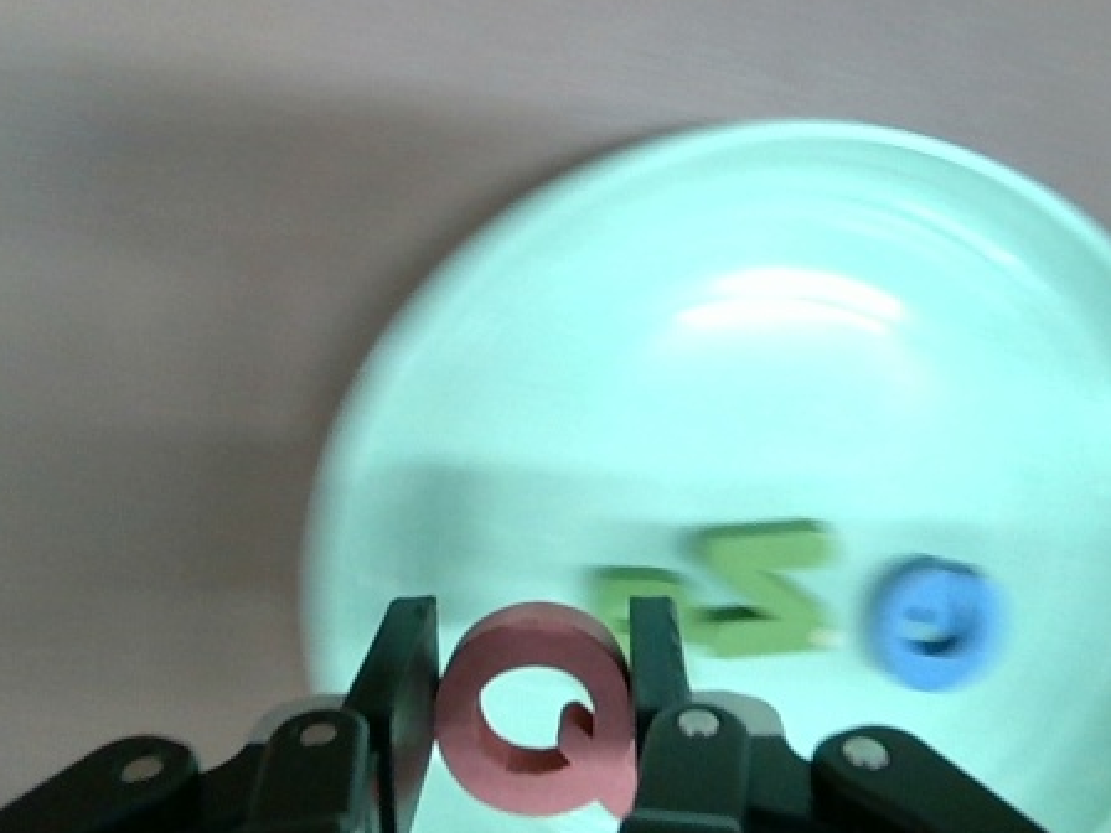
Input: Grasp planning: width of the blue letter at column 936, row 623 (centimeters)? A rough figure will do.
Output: 3 cm
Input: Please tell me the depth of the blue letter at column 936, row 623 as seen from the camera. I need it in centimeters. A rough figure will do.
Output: I'd estimate 22 cm.
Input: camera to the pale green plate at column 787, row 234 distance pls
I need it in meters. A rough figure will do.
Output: The pale green plate at column 787, row 234 sits about 0.21 m away.
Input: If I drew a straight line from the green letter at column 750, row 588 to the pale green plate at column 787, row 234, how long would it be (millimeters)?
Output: It comes to 80 mm.
